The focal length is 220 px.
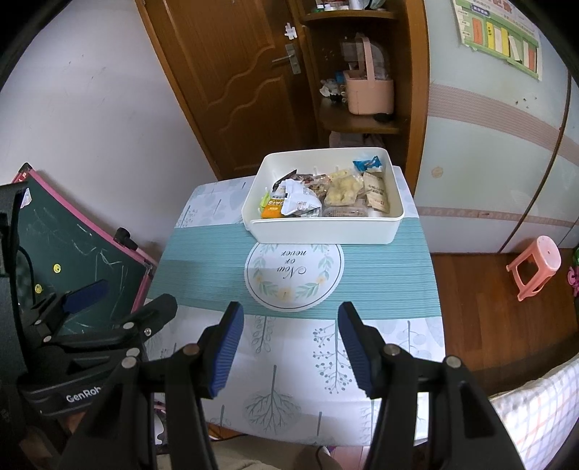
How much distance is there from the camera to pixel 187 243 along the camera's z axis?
0.546m

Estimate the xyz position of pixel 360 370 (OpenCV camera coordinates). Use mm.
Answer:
(29, 50, 78)

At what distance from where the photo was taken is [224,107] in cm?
114.6

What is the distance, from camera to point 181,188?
50.38 inches

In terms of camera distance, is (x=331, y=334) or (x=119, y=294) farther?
(x=119, y=294)

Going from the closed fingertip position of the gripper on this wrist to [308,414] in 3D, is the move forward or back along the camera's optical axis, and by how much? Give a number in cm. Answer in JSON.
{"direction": "forward", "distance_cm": 14.4}

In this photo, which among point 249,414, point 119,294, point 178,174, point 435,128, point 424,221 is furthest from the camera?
point 178,174

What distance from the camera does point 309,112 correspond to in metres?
1.128

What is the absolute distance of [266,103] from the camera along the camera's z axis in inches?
43.68

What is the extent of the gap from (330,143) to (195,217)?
802mm

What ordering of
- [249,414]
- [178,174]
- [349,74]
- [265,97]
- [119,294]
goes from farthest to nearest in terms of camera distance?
[178,174], [265,97], [349,74], [119,294], [249,414]

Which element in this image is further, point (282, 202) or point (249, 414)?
point (282, 202)

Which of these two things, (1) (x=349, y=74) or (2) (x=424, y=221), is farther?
(2) (x=424, y=221)

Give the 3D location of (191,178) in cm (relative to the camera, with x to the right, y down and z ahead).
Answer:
(-67.9, -48.1, 135.7)

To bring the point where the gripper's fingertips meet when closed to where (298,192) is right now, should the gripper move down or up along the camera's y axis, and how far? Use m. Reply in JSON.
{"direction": "up", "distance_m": 0.147}

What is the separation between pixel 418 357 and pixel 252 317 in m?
0.302

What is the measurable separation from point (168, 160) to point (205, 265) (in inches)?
40.02

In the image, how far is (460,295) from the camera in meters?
0.889

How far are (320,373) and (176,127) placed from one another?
149.7 cm

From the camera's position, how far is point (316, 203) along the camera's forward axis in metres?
0.416

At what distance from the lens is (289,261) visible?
44.6cm

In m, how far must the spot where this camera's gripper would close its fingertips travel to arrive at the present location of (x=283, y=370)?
0.255

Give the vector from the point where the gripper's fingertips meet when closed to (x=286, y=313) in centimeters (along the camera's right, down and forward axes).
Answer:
(-0.9, 8.0, 25.4)

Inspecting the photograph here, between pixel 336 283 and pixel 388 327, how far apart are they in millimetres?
125

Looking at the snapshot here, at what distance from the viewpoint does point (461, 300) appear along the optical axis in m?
0.874

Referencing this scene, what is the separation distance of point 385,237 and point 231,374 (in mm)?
378

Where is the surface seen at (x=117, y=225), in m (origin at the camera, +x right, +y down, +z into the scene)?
(-0.844, -0.111, 0.831)
